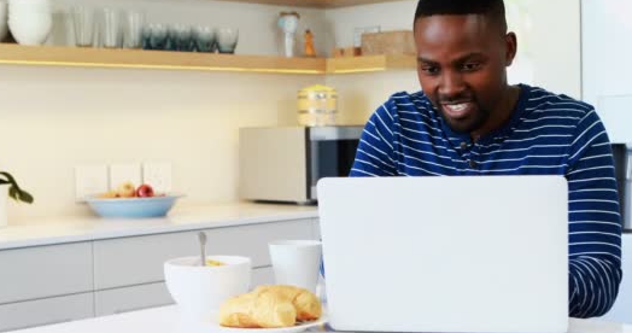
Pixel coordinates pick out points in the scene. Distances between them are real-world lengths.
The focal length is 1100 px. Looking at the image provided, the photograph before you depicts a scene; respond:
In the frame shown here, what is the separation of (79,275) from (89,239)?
109 millimetres

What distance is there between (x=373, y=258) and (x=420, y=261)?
7 cm

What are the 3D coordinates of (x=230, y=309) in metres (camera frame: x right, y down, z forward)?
(-0.12, 0.21, 1.58)

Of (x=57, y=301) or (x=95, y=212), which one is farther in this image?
(x=95, y=212)

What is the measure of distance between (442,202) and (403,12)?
2.96m

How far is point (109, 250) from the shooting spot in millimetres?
3259

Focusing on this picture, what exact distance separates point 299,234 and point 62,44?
1.06 meters

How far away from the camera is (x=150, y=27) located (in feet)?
12.7

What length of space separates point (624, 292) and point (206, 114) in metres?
1.73

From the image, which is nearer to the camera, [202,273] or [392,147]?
[202,273]

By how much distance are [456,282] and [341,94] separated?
317 centimetres

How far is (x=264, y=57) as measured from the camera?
13.7ft

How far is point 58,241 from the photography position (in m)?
3.13

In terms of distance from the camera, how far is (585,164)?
6.22ft

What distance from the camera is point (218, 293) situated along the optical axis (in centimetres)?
170

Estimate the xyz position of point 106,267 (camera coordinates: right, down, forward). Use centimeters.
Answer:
(-62, 30, 326)

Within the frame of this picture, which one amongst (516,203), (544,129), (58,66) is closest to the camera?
(516,203)

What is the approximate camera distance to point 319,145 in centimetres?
406

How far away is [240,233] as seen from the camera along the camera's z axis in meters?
3.62

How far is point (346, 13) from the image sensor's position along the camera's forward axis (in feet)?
15.2

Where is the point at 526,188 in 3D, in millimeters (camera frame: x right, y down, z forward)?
(284, 30, 1473)

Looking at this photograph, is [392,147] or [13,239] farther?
[13,239]

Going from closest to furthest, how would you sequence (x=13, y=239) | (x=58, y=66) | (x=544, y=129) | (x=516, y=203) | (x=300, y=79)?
(x=516, y=203)
(x=544, y=129)
(x=13, y=239)
(x=58, y=66)
(x=300, y=79)
